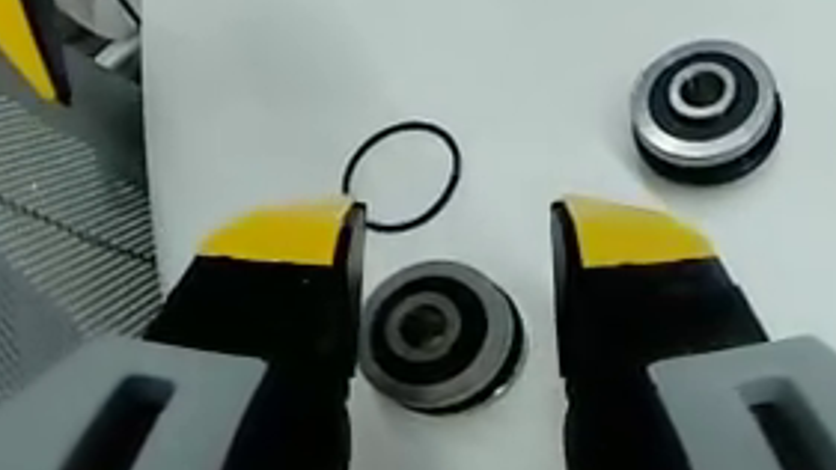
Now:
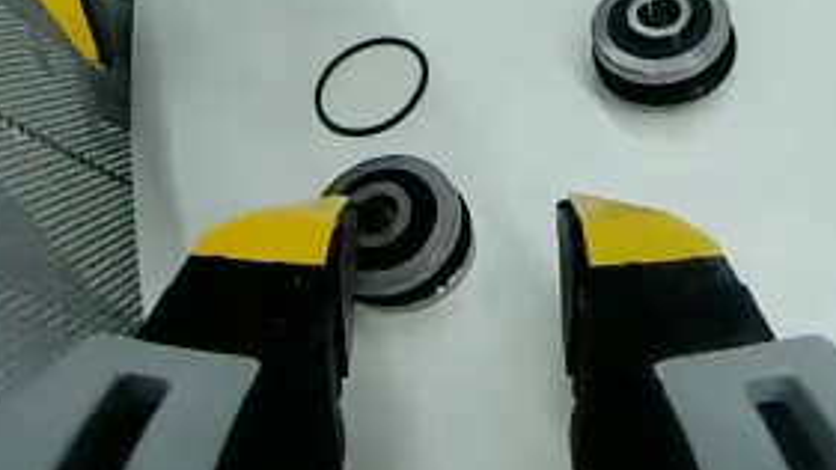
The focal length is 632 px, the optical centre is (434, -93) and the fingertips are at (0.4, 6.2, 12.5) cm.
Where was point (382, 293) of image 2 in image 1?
[436, 404]
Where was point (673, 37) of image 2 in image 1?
[719, 115]
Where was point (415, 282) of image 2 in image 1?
[469, 393]
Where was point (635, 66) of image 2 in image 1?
[681, 150]
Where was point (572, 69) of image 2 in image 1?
[610, 145]
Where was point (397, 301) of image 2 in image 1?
[451, 410]
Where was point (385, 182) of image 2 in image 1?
[430, 293]
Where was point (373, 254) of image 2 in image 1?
[425, 368]
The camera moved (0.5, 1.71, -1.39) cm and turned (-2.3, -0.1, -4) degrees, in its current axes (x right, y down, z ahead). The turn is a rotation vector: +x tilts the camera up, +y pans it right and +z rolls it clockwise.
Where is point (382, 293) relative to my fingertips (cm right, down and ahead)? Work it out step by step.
Match in image 1: (436, 404)
Lens distortion: too large to triangulate
Depth ≈ 13.2 cm
Right of the camera ≈ -1.3 cm
Down from the camera ≈ 9.3 cm
From the fingertips = (right, down, depth) - fingertips = (-1.3, 9.3, 13.2) - (0.4, 6.2, 12.5) = (-1.7, 3.1, 0.7) cm
Is that point where the fingertips would close? no
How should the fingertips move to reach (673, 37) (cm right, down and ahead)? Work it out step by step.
Match in image 1: (719, 115)
Lens distortion: too large to triangulate
Depth ≈ 16.3 cm
Right of the camera ≈ 6.6 cm
Down from the camera ≈ 3.6 cm
From the fingertips = (right, down, depth) - fingertips = (6.6, 3.6, 16.3) - (0.4, 6.2, 12.5) = (6.2, -2.6, 3.8) cm
Is that point where the fingertips would close? no
